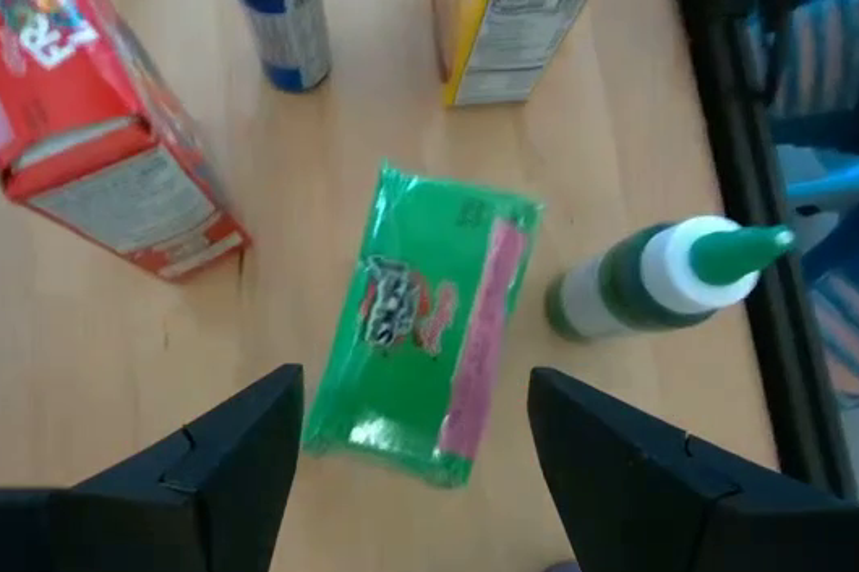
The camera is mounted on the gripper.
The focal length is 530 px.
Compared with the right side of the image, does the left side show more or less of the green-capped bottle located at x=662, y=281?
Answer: less
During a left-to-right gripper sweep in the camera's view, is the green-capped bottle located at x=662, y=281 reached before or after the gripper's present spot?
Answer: after
